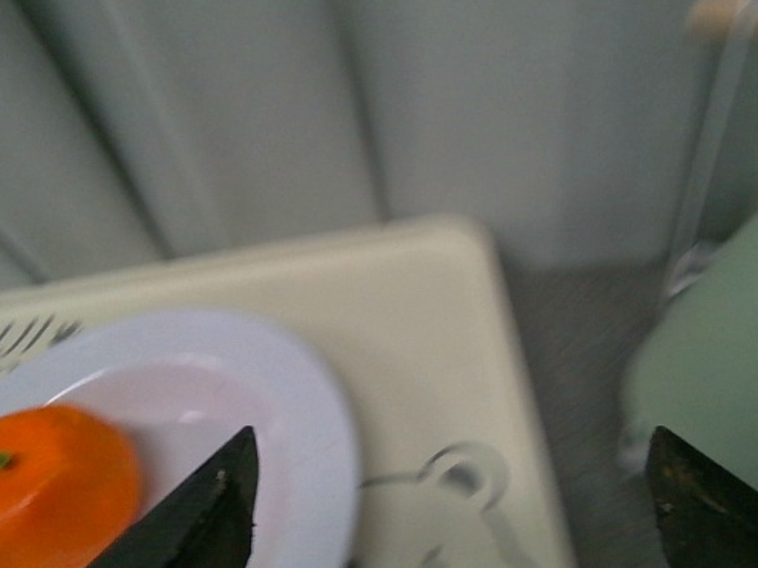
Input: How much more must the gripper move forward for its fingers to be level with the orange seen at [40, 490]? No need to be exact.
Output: 0.09 m.
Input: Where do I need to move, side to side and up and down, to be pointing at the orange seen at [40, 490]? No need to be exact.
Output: 0.14 m to the left and 0.11 m down.
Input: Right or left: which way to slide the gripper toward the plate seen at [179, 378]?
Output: Left.
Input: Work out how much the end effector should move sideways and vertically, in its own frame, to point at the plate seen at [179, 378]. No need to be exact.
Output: 0.12 m to the left and 0.13 m down.
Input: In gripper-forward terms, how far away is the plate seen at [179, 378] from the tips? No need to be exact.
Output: 0.19 m.
